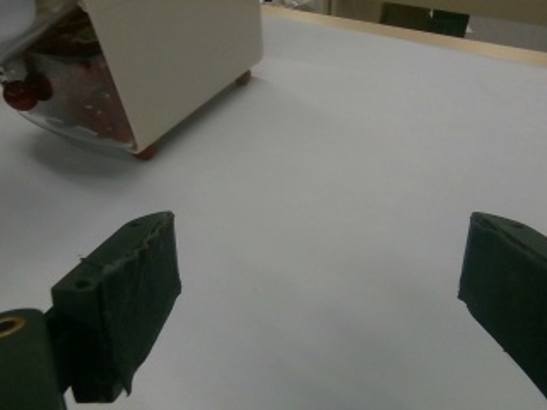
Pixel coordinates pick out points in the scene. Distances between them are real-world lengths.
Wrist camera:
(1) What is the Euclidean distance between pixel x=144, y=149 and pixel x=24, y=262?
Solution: 9.9 centimetres.
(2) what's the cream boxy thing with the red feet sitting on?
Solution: a white tabletop
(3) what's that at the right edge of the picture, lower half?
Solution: a dark gripper finger
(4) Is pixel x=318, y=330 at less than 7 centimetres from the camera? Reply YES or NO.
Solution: NO.
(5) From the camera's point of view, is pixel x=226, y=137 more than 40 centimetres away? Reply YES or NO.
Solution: NO.
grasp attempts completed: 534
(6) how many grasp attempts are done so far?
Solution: 534 grasp attempts have been completed.
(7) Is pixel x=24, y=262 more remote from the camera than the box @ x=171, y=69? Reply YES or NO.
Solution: NO.
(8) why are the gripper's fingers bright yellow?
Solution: They aren't yellow, the gripper fingers are dark, close to black.
